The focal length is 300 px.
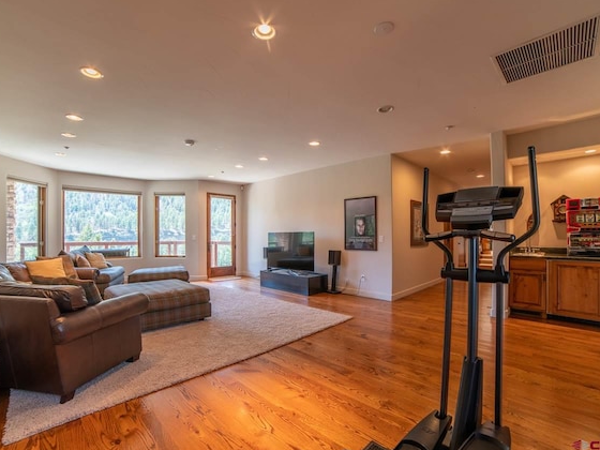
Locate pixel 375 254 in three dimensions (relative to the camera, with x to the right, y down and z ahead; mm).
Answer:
(1354, 530, 5437)

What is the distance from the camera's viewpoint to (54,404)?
6.66ft

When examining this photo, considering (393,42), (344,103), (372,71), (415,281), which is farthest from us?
(415,281)

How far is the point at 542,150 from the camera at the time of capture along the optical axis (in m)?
3.99

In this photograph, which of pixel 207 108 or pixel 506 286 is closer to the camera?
pixel 207 108

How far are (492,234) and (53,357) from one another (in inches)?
111

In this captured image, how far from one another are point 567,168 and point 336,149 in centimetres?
338

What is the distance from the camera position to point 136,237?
7.54 m

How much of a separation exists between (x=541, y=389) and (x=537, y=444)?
765mm

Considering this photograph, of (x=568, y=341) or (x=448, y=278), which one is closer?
(x=448, y=278)

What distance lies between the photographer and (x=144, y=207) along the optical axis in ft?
25.0

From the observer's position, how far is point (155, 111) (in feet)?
10.6

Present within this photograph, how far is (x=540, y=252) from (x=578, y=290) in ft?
2.62

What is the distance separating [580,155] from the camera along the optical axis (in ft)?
14.1

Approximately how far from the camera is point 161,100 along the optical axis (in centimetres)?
294

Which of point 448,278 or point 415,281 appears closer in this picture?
point 448,278

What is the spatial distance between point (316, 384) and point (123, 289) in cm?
290

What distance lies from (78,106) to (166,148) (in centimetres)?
162

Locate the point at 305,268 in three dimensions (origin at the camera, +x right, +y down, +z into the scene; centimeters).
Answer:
(12, 92, 639)

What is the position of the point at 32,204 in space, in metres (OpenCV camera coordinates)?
(-5.38, -0.42, 5.89)

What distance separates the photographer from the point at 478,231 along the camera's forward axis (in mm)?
1550

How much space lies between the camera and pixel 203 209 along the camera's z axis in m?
7.64

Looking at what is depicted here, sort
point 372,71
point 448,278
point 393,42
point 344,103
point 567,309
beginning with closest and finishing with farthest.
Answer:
point 448,278 → point 393,42 → point 372,71 → point 344,103 → point 567,309
